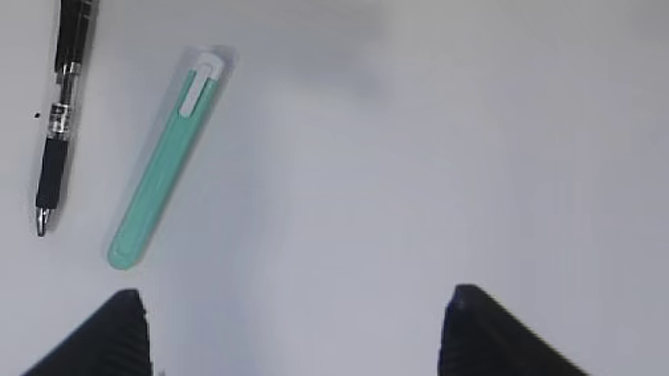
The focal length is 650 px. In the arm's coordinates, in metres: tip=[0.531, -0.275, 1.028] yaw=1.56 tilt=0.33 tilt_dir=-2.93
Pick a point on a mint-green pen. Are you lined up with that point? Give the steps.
Mint-green pen: pixel (142, 216)
Going straight down, the gripper lands at: (312, 172)
Gap right in the image: about -0.092 m
Gap up in the image: about -0.024 m
Image right, in the arm's axes = (cos(yaw), sin(yaw)) = (cos(1.56), sin(1.56)) = (0.011, 1.000)
Image up, in the arm's axes = (-sin(yaw), cos(yaw)) = (-1.000, 0.011)
Move = gap right * image right + gap up * image up = -0.092 * (0.011, 1.000) + (-0.024) * (-1.000, 0.011) = (0.023, -0.092) m
New position = tip + move = (0.531, -0.275) + (0.023, -0.092) = (0.554, -0.367) m
Length of the move = sqrt(0.023^2 + (-0.092)^2) = 0.095 m
Lined up (within 0.02 m)? 0.095 >= 0.02, so no
